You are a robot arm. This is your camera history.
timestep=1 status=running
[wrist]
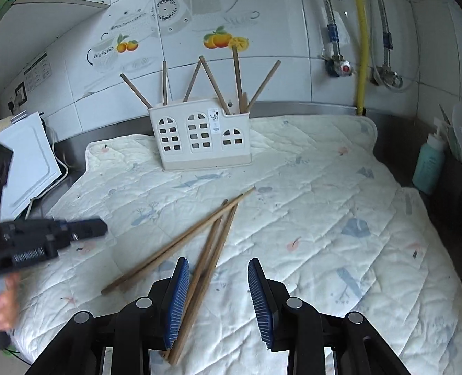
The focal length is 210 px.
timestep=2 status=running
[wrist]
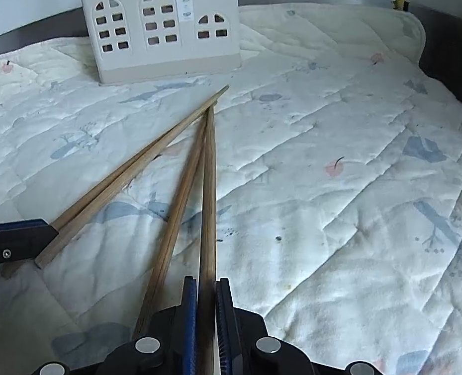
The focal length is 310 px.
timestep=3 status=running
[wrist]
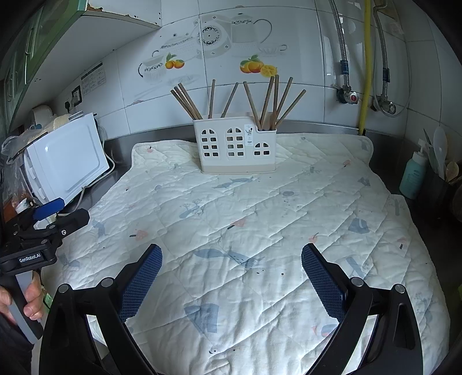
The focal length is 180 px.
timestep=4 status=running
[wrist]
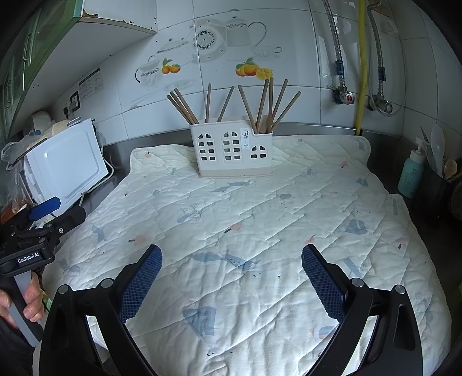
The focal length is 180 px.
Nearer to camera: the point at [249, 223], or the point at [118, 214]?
The point at [249, 223]
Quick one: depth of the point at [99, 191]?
~52.5 centimeters
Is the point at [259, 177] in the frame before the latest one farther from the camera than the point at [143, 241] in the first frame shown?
Yes
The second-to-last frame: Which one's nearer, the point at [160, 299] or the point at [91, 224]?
The point at [160, 299]
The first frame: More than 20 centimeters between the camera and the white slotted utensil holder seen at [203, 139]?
Yes
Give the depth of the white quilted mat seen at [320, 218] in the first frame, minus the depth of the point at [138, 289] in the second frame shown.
12.9 centimeters
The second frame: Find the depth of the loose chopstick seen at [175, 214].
~17.5 centimeters
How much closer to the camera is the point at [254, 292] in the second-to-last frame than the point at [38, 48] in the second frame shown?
20.8 centimeters
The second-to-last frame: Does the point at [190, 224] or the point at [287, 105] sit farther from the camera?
The point at [287, 105]
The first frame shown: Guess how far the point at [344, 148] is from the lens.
~44.4 centimeters
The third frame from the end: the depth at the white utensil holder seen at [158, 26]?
~32.6 centimeters
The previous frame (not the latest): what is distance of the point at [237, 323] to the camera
~15.9 centimeters
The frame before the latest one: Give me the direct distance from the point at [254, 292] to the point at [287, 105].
~45.2 centimeters
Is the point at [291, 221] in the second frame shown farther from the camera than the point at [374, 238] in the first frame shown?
No
